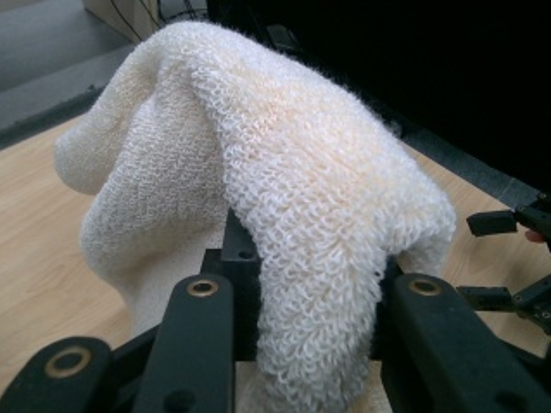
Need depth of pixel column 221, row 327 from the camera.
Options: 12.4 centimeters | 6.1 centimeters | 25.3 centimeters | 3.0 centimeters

6.1 centimeters

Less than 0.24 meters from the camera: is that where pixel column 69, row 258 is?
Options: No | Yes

No

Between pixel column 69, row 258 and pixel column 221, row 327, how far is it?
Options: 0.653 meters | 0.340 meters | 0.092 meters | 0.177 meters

0.340 meters

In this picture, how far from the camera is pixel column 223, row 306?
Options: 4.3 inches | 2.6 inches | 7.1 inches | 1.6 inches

2.6 inches

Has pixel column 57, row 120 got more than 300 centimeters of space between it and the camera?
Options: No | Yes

No

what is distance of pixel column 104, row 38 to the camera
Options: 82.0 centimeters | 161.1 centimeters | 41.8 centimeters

161.1 centimeters

